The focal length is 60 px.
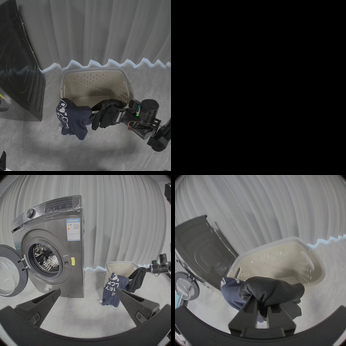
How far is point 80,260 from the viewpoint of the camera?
340mm

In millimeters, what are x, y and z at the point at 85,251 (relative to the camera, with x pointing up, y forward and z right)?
(141, 913, -1)

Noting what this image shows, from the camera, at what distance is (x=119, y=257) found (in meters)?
0.933

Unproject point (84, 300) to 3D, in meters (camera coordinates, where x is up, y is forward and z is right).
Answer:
(-0.440, 0.551, -0.014)

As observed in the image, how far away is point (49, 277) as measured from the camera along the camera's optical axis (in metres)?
0.429

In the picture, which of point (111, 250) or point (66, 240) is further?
point (111, 250)

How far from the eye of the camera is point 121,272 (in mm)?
665

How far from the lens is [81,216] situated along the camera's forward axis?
233 millimetres

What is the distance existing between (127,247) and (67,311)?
48.62 inches

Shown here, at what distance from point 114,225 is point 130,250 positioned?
21.79 inches

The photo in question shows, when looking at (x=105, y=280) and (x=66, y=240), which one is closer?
(x=66, y=240)

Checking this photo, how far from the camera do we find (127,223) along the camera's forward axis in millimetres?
666

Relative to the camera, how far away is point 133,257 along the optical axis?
92.4cm

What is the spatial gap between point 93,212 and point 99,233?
0.316 meters

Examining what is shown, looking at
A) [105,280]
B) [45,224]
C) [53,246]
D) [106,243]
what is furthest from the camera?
[106,243]

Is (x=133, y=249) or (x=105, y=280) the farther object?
(x=133, y=249)

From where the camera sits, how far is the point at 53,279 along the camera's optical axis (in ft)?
1.413

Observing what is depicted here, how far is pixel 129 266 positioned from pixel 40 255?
3.637 feet

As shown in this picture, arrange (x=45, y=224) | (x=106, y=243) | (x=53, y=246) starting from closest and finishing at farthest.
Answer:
(x=45, y=224)
(x=53, y=246)
(x=106, y=243)

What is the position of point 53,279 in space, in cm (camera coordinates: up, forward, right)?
(-15.8, 43.4, -26.8)

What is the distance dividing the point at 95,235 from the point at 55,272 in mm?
683

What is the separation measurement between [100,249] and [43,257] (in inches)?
33.46

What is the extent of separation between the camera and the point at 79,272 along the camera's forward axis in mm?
384
